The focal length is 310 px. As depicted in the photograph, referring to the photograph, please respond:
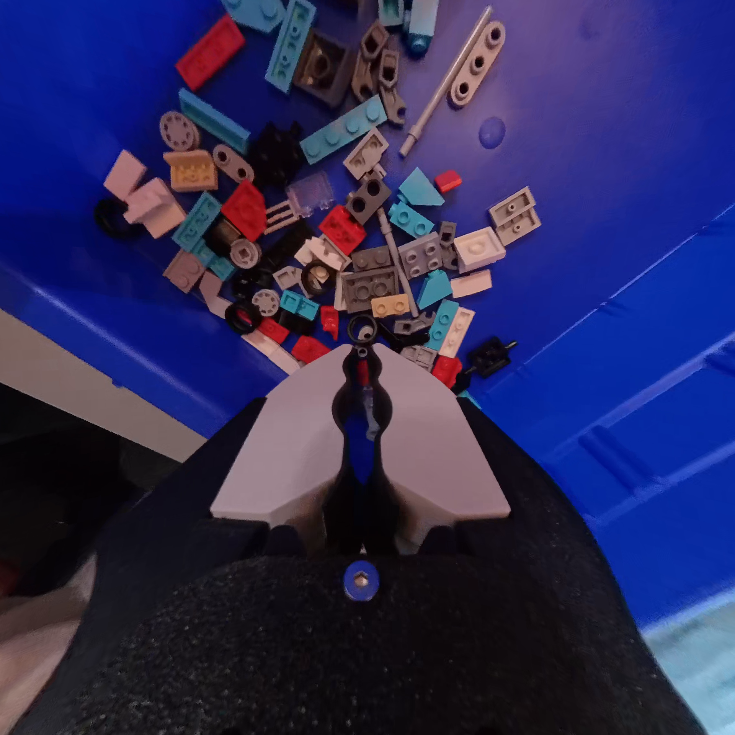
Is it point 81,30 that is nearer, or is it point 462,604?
point 462,604

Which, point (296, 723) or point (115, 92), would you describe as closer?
point (296, 723)

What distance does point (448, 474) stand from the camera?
0.237ft

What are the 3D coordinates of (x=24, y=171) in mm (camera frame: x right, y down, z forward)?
(-103, -58, 92)

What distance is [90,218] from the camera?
121mm

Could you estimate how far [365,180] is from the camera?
11.6cm

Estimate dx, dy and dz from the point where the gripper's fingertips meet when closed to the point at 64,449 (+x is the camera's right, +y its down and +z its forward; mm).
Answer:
(-321, 95, 184)

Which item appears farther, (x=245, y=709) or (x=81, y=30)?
(x=81, y=30)

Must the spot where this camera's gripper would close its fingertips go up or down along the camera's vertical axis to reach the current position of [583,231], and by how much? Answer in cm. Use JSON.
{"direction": "up", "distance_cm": 5.0}

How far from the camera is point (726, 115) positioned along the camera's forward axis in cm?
11.6

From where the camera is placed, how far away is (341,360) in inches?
4.46

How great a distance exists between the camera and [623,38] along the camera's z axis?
10.6 centimetres

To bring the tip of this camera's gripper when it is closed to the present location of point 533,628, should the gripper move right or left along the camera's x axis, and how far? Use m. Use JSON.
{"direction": "right", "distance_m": 0.026}

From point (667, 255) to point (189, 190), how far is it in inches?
7.92

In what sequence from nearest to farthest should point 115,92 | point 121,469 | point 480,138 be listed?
1. point 115,92
2. point 480,138
3. point 121,469

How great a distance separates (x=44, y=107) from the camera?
84 mm

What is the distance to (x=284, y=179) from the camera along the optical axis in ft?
0.382

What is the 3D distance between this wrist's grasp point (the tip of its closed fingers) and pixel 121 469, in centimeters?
29.2

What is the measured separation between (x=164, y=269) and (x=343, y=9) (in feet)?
0.375

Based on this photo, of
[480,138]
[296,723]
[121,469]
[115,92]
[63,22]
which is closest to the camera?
[296,723]

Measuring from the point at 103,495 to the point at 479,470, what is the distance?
0.437 metres

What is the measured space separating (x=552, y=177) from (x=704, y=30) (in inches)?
2.35

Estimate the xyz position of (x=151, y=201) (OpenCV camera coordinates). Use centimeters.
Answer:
(-7.9, -6.1, 11.3)

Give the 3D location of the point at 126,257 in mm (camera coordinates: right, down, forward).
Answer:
(-97, -44, 123)

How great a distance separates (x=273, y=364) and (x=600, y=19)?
0.578ft

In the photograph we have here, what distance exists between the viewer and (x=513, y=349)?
15.4 centimetres

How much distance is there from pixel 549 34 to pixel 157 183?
14.8cm
